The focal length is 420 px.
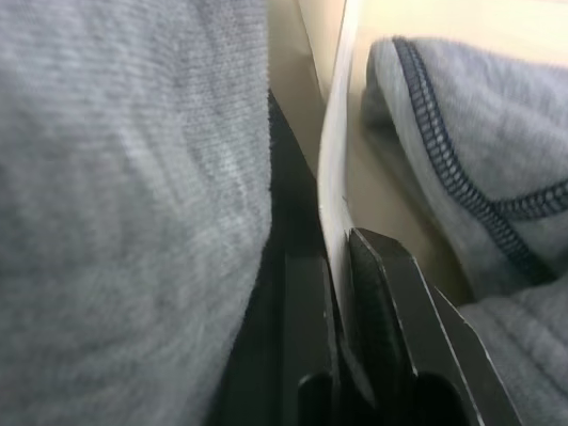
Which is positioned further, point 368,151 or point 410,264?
point 368,151

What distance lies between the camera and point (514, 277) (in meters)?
0.09

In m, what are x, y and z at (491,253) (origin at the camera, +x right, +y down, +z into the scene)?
(0.045, 0.009, 0.091)

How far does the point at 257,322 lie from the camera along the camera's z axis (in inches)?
2.40

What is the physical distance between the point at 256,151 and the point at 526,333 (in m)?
0.05

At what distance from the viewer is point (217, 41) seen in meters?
0.06

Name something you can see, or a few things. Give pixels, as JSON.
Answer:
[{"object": "thin white strip", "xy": [334, 171]}]

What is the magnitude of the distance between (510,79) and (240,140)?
6.7cm

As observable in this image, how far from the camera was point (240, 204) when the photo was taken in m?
0.06

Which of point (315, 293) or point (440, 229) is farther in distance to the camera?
point (440, 229)

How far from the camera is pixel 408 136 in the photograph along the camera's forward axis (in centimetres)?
9.3

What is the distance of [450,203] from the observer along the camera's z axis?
9.1cm

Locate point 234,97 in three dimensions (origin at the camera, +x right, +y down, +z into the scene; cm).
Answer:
(-0.7, -1.7, 6.3)

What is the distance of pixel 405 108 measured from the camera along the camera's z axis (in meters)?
0.09

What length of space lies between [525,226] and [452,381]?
4.3 cm

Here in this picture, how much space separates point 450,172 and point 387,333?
1.68 inches

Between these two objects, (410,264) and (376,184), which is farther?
(376,184)

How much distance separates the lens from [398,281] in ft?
0.22
